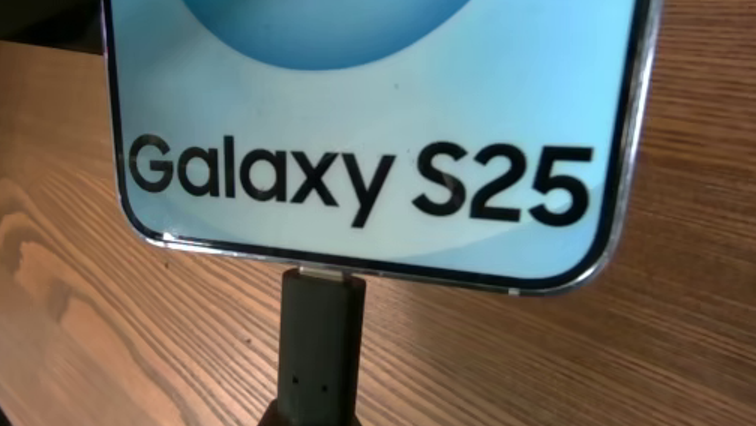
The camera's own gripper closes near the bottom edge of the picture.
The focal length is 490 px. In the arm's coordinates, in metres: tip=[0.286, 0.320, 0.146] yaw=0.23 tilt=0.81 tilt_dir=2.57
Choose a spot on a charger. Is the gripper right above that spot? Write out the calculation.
Charger: pixel (320, 366)
Where the gripper would land: (513, 354)
Error right in the picture ≈ 0.015 m, after correcting for the viewing angle (in raw pixels, the point is left of the landing spot)
Error up in the picture ≈ 0.014 m, after correcting for the viewing angle (in raw pixels, the point is below the landing spot)
Picture right, in the arm's axes = (cos(yaw), sin(yaw)) = (cos(0.23), sin(0.23)) = (0.974, 0.228)
Picture up, in the arm's axes = (-sin(yaw), cos(yaw)) = (-0.228, 0.974)
Move = error right * picture right + error up * picture up = 0.015 * (0.974, 0.228) + 0.014 * (-0.228, 0.974) = (0.011, 0.017) m
Goal = tip + move = (0.286, 0.320) + (0.011, 0.017) = (0.297, 0.337) m
Distance to move = sqrt(0.011^2 + 0.017^2) = 0.02025 m
Lined up (within 0.02 m)? 0.02025 >= 0.02, so no
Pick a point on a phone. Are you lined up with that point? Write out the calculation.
Phone: pixel (377, 110)
Where the gripper would land: (513, 354)
Error right in the picture ≈ 0.032 m, after correcting for the viewing angle (in raw pixels, the point is left of the landing spot)
Error up in the picture ≈ 0.047 m
Picture right, in the arm's axes = (cos(yaw), sin(yaw)) = (cos(0.23), sin(0.23)) = (0.974, 0.228)
Picture up, in the arm's axes = (-sin(yaw), cos(yaw)) = (-0.228, 0.974)
Move = error right * picture right + error up * picture up = 0.032 * (0.974, 0.228) + 0.047 * (-0.228, 0.974) = (0.020, 0.053) m
Goal = tip + move = (0.286, 0.320) + (0.020, 0.053) = (0.306, 0.373) m
Distance to move = sqrt(0.020^2 + 0.053^2) = 0.057 m
Lined up (within 0.02 m)? 0.057 >= 0.02, so no
